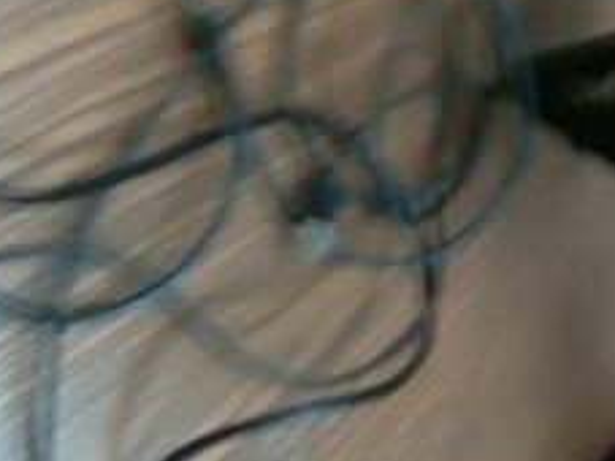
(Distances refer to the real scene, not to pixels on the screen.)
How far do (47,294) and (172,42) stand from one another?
9.7 centimetres

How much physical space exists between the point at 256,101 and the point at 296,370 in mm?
114

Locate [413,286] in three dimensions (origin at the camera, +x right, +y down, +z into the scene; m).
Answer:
(0.044, 0.024, 0.418)

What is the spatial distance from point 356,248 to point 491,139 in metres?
0.096

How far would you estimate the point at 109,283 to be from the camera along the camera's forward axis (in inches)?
11.90

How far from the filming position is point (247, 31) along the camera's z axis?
32.6cm

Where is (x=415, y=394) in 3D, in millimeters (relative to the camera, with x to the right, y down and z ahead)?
(47, 75, 432)

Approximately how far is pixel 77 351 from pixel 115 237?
1.63 inches

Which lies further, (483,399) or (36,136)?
(483,399)

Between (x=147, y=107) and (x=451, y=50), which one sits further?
(x=451, y=50)

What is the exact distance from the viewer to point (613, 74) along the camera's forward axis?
362 mm

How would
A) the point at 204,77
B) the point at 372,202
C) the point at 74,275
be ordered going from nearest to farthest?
the point at 74,275
the point at 204,77
the point at 372,202

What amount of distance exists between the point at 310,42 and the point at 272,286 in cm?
9.7

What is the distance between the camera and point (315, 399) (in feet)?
1.267

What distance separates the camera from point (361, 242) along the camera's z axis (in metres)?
0.390

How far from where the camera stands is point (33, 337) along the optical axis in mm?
284

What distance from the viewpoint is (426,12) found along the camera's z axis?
39.3cm

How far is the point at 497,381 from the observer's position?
475mm

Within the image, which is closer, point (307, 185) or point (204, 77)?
point (204, 77)

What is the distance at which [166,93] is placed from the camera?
1.004 feet

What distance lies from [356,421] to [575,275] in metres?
0.167

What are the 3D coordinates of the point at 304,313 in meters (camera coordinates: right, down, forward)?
(-0.003, 0.034, 0.373)

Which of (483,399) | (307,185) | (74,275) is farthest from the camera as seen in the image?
(483,399)
